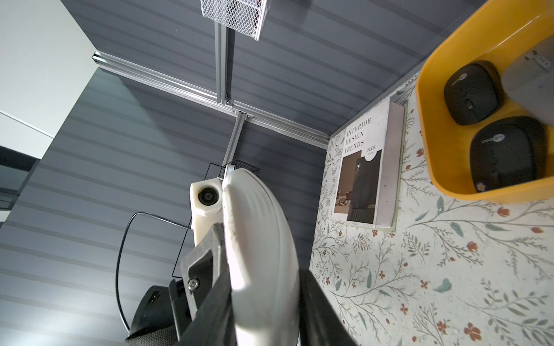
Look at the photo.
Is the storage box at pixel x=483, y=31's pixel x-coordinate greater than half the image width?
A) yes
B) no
A

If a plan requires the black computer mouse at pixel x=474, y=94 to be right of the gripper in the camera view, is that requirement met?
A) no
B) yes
B

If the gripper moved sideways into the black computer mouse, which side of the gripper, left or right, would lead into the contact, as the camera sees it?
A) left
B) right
B

